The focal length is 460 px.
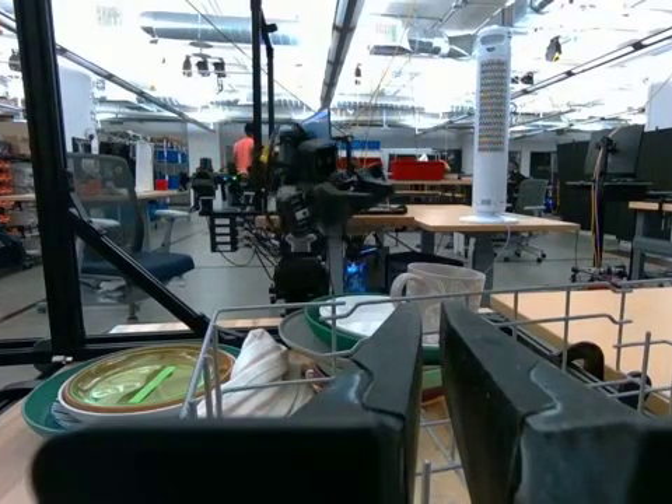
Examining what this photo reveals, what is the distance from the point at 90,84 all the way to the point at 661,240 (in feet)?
20.313

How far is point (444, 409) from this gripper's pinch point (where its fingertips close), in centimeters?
47.9

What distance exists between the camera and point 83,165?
2511 millimetres

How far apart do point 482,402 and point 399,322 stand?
2.4cm

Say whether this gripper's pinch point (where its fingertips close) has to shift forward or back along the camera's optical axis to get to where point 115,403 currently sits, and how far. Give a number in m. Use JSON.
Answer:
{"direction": "forward", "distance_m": 0.401}

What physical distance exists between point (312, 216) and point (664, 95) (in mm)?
5979

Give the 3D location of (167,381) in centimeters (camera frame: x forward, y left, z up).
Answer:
(57.2, 20.1, -15.6)

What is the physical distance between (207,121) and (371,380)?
255.29 inches

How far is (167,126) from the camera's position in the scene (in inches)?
242.90

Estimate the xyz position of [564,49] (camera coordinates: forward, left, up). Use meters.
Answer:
(5.487, -2.882, 2.551)

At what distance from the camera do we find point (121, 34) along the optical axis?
18.670 ft

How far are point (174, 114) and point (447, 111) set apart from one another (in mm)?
3494

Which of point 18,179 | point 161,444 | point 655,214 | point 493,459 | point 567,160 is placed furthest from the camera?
point 18,179

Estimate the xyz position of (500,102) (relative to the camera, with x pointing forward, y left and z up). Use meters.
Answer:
(2.232, -0.828, 0.750)

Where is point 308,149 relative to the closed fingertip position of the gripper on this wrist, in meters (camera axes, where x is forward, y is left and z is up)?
(0.546, 0.058, 0.163)

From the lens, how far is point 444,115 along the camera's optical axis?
19.271 ft

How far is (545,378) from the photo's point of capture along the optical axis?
65mm

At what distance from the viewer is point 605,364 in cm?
66.5

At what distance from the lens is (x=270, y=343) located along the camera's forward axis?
614 mm

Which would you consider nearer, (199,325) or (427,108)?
(199,325)

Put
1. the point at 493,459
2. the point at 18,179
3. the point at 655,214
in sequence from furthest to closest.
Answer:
the point at 18,179
the point at 655,214
the point at 493,459

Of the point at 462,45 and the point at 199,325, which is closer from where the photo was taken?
the point at 199,325

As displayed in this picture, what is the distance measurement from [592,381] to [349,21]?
5187 mm

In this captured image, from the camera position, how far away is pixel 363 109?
589.3 cm

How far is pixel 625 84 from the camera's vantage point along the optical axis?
5.441 metres

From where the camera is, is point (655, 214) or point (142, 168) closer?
point (655, 214)

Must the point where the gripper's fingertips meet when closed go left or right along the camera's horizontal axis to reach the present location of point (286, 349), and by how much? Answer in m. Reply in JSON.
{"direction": "left", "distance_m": 0.085}
